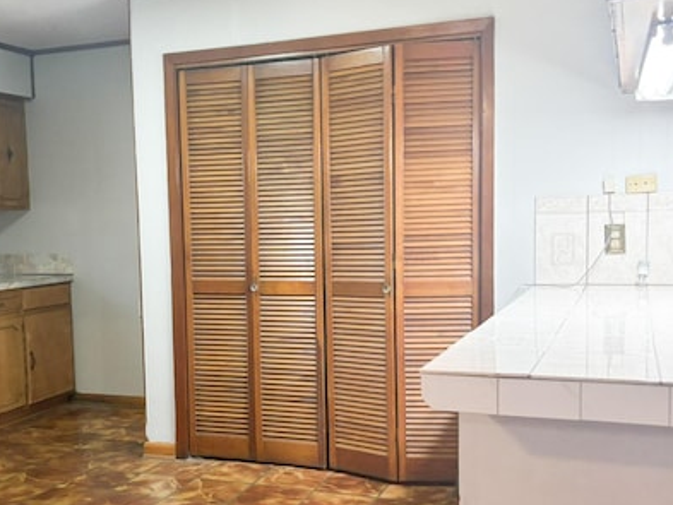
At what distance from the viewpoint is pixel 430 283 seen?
3.63m

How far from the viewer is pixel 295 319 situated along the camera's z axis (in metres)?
3.90

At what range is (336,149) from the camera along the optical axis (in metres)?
3.79

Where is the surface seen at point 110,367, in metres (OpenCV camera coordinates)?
(-1.52, 0.77, 5.40)

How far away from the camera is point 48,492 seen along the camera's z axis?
3.63 metres

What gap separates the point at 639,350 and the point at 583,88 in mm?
1818

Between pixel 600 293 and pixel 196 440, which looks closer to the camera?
pixel 600 293

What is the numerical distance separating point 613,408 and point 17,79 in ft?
15.7

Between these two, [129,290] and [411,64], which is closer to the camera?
[411,64]

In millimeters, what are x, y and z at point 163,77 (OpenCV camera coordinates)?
(-864, -870, 4082)

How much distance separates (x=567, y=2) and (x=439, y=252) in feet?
3.72

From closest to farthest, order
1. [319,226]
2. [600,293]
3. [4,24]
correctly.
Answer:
[600,293] < [319,226] < [4,24]

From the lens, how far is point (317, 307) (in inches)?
152

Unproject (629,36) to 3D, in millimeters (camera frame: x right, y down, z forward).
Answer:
(723, -533, 2136)

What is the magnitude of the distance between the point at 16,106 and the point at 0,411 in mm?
2043

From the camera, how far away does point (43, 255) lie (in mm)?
5537

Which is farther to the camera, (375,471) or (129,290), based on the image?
(129,290)

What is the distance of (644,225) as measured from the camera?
11.1 ft

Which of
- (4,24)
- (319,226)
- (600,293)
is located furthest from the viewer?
(4,24)

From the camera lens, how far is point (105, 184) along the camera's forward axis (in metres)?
5.36

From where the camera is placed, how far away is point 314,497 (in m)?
3.51

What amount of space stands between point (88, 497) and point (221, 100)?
1.96 meters

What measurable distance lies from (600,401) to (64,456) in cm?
333
